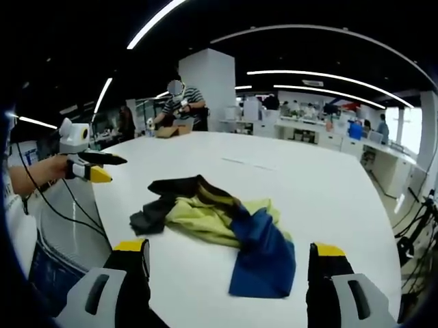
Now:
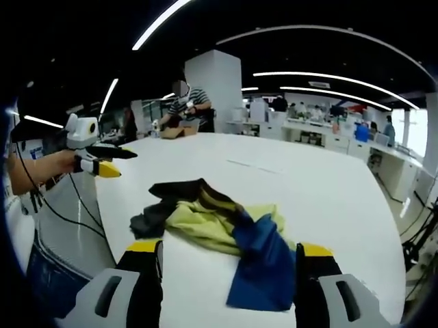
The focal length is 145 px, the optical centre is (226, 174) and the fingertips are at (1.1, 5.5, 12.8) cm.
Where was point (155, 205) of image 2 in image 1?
[154, 202]
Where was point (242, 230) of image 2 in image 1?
[239, 223]
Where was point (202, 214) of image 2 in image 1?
[201, 209]
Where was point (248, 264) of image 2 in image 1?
[246, 254]
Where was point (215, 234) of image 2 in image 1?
[215, 227]
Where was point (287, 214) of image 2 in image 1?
[281, 208]
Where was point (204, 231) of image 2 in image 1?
[203, 225]
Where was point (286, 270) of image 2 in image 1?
[283, 259]
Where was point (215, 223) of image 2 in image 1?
[214, 217]
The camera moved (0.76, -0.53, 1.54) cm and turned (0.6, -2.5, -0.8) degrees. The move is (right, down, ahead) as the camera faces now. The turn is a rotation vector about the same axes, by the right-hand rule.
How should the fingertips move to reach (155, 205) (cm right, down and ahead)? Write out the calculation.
In image 1: (154, 202)
Lens distortion: small
Without the rotation = (154, 202) rotated by (-0.6, 2.5, 0.8) degrees = (161, 202)
Shift in x = 161 - 155 = 6 px, too small to triangulate
Depth ≈ 31.9 cm
Right of the camera ≈ -17.4 cm
Down from the camera ≈ 7.4 cm
Offset = (right, down, depth) - fingertips = (-17.4, 7.4, 31.9) - (1.1, 5.5, 12.8) = (-18.5, 1.9, 19.1) cm
Between the fingers? no
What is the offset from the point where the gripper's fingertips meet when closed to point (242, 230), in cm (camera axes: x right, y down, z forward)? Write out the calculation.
In image 1: (239, 223)
Lens distortion: small
Without the rotation = (239, 223) rotated by (-0.6, 2.5, 0.8) degrees = (245, 225)
Shift in y = 225 - 230 = -5 px, too small to triangulate
Depth ≈ 25.1 cm
Right of the camera ≈ 2.9 cm
Down from the camera ≈ 10.2 cm
Offset = (right, down, depth) - fingertips = (2.9, 10.2, 25.1) - (1.1, 5.5, 12.8) = (1.8, 4.7, 12.3) cm
Between the fingers? no
